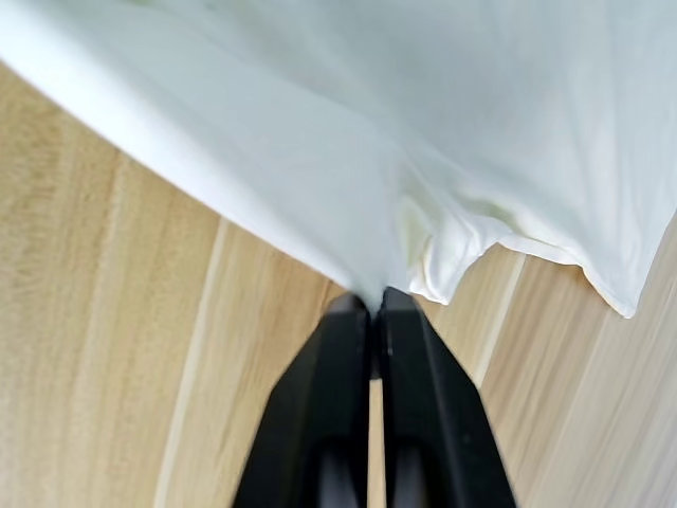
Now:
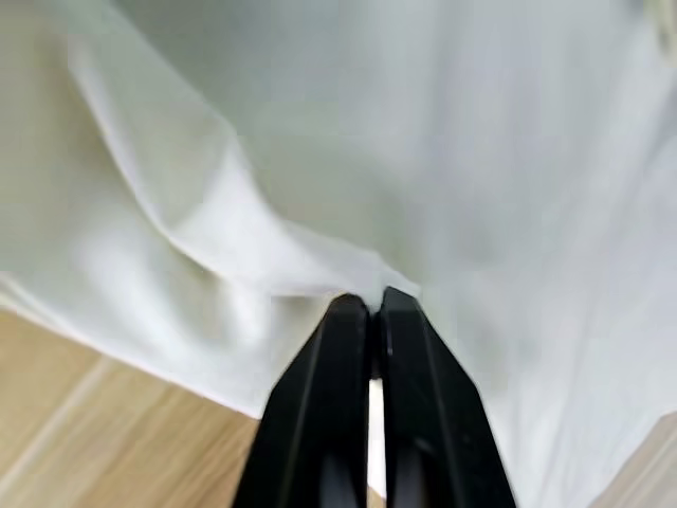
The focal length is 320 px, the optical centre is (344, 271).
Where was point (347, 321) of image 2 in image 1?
on the gripper
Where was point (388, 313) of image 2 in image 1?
on the gripper
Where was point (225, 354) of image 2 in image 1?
[324, 97]
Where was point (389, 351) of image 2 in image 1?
on the gripper
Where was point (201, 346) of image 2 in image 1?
[304, 93]
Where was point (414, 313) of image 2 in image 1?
on the gripper
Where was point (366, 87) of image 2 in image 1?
out of view
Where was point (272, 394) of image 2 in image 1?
on the gripper
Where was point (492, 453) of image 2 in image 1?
on the gripper
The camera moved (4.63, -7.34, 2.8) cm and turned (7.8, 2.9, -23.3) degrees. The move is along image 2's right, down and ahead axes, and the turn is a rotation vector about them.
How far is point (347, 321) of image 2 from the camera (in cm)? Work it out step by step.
Match in image 1: it moves with the camera, so can't triangulate
Estimated depth ≈ 7.3 cm
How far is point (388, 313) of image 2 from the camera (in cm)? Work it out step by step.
Match in image 1: it moves with the camera, so can't triangulate
Estimated depth ≈ 7.3 cm
